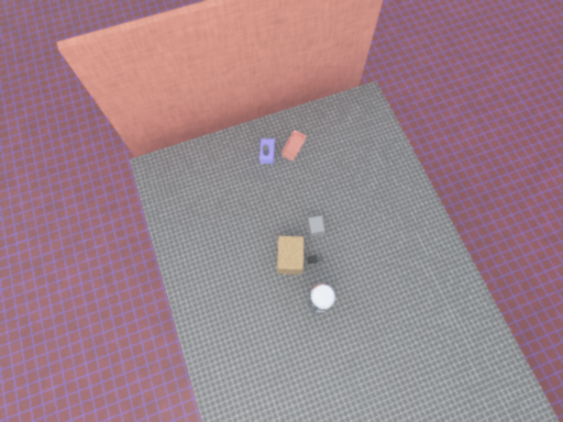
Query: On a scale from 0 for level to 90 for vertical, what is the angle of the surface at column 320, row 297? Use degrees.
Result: 1 degree
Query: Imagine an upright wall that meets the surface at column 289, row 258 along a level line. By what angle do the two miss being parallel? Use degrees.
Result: 90 degrees
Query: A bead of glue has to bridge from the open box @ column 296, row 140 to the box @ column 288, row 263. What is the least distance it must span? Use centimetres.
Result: 24 cm
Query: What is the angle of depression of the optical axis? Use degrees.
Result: 70 degrees
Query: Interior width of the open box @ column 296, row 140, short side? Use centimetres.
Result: 3 cm
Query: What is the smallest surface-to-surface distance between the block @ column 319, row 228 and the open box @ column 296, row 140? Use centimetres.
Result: 18 cm
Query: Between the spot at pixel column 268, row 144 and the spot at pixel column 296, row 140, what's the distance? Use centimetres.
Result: 8 cm
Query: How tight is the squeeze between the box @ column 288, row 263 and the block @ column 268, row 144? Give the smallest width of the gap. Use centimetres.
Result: 23 cm
